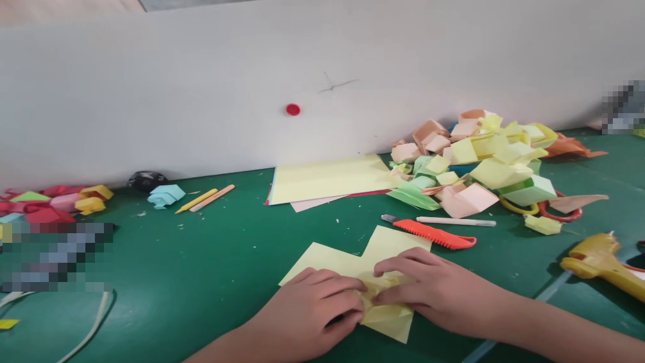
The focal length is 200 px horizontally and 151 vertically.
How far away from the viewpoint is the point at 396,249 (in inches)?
12.12

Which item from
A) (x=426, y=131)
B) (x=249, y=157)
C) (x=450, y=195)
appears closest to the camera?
(x=450, y=195)

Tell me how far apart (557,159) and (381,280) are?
59.2 centimetres

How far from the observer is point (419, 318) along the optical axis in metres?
0.223

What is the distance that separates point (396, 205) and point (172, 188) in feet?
1.728

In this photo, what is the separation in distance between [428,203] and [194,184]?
59.6 cm

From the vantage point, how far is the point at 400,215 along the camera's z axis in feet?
1.215

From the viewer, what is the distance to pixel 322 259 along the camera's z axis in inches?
12.23

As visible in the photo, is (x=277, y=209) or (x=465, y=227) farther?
(x=277, y=209)

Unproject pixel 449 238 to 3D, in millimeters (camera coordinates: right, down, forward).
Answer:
(195, 115, 294)

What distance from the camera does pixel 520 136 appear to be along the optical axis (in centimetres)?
35.9

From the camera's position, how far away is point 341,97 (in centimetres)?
60.3

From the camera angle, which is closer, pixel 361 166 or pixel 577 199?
pixel 577 199

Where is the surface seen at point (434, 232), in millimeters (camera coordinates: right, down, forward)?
(177, 107, 305)

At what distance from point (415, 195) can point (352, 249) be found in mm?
184

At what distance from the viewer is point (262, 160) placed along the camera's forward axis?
2.001 ft

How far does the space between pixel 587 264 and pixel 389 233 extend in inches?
9.62

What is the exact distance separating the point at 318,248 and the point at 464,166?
37.6cm

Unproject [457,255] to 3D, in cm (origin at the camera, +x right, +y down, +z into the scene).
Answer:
(20.1, 14.7, 28.3)

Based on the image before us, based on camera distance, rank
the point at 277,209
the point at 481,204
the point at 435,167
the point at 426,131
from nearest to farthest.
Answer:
the point at 481,204 → the point at 435,167 → the point at 277,209 → the point at 426,131

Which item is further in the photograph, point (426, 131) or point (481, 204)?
point (426, 131)

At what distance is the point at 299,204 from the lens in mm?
444

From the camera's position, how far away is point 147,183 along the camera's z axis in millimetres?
546
